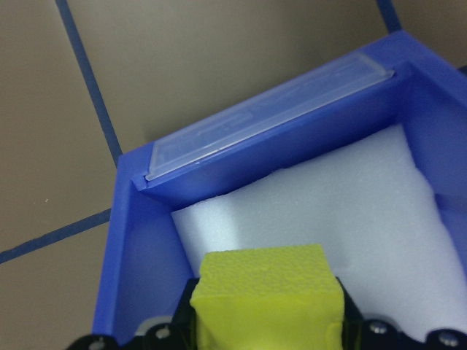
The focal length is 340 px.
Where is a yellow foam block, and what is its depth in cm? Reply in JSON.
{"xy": [268, 298], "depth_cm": 11.3}
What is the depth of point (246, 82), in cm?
26.8
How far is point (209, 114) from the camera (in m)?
0.273
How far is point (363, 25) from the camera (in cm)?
25.2
